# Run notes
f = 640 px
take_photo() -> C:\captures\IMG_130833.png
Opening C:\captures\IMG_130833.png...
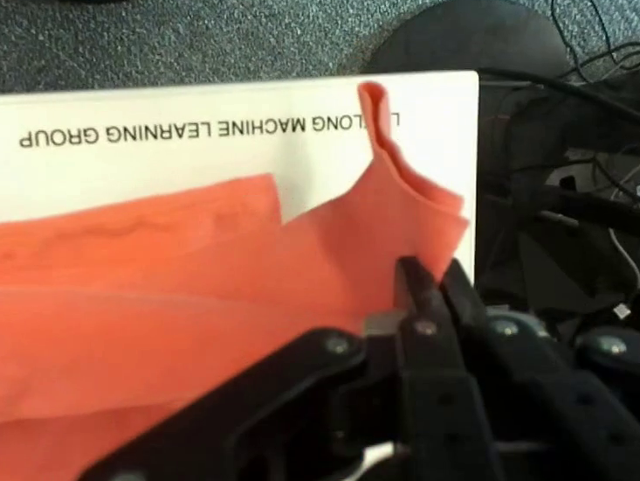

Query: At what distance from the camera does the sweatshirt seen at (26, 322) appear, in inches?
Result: Approx. 7.9 inches
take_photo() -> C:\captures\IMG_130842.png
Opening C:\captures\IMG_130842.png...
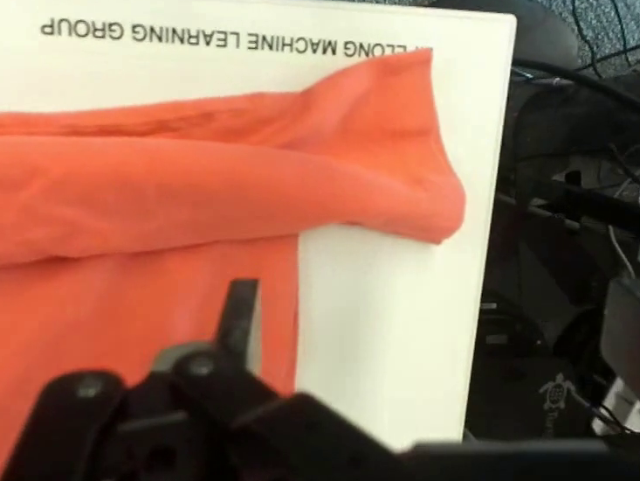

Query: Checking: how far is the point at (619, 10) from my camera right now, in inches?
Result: Approx. 50.4 inches
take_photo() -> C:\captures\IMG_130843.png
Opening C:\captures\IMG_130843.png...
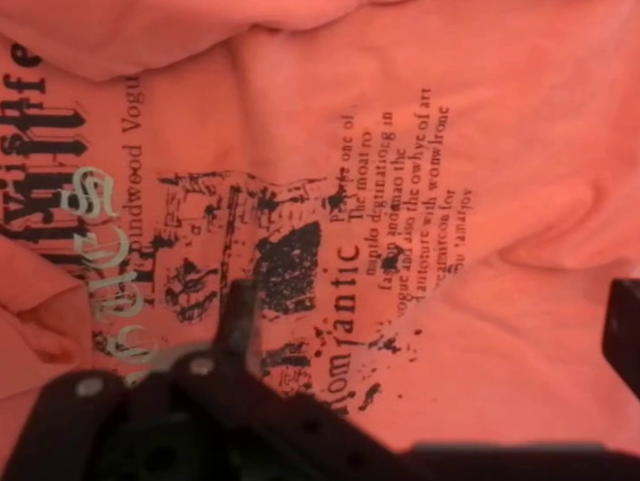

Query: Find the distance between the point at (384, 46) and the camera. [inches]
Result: Approx. 11.0 inches
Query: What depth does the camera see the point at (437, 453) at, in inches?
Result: Approx. 3.8 inches
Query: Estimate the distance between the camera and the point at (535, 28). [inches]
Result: Approx. 11.1 inches
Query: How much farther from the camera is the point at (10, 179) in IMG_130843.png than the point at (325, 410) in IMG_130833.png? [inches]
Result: 6.5 inches
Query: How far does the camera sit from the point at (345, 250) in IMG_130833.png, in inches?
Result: Approx. 7.4 inches
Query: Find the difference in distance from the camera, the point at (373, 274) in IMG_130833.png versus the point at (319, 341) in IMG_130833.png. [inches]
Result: Approx. 2.2 inches
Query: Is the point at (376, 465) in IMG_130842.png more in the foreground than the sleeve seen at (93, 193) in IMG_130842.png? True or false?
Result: True
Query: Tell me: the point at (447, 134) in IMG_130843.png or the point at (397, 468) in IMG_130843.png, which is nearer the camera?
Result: The point at (397, 468) in IMG_130843.png
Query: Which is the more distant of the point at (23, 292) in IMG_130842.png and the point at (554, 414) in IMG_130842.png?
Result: The point at (554, 414) in IMG_130842.png
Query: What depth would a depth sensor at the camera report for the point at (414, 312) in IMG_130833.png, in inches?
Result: Approx. 5.4 inches
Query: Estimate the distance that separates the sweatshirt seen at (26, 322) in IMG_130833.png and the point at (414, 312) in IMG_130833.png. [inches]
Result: Approx. 5.1 inches
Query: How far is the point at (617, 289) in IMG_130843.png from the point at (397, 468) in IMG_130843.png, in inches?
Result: Approx. 3.8 inches
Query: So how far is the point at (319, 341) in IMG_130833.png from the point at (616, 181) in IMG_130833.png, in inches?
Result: Approx. 27.9 inches
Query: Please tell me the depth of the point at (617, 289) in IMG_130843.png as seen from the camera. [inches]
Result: Approx. 6.2 inches
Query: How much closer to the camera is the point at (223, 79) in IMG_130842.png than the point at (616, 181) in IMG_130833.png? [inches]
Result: 19.0 inches
